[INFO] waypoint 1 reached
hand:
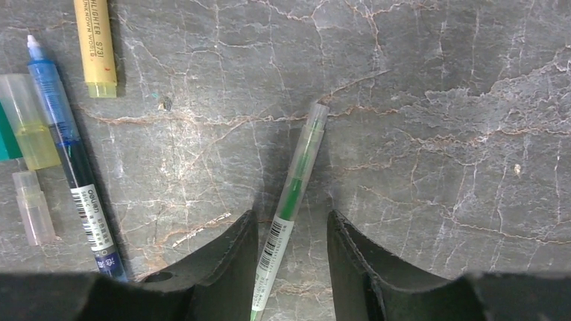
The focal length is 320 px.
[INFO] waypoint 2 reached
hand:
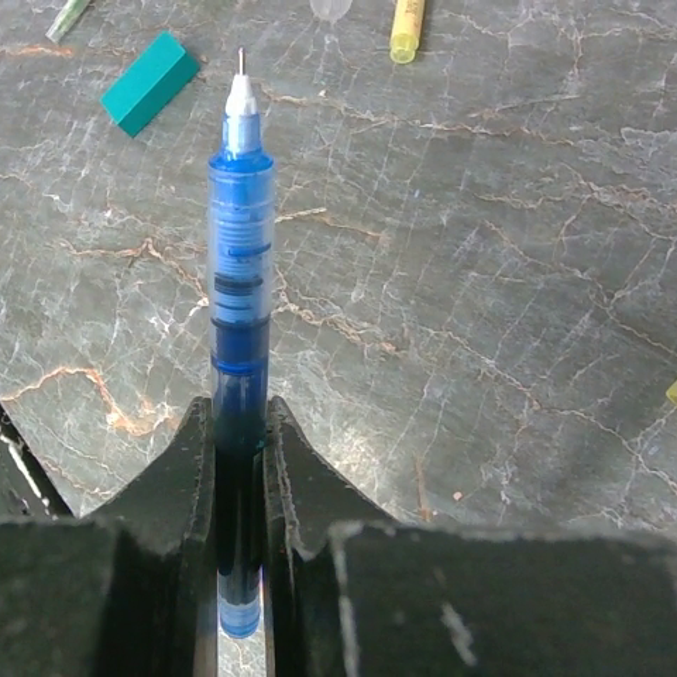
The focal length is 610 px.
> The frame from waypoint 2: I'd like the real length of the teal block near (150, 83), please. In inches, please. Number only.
2.0
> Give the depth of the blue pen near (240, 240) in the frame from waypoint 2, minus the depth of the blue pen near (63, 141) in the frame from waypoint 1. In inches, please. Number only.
-1.9
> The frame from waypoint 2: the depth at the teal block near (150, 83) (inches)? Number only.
11.8
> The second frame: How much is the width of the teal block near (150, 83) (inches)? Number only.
1.1
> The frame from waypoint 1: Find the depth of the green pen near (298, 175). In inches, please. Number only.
5.9
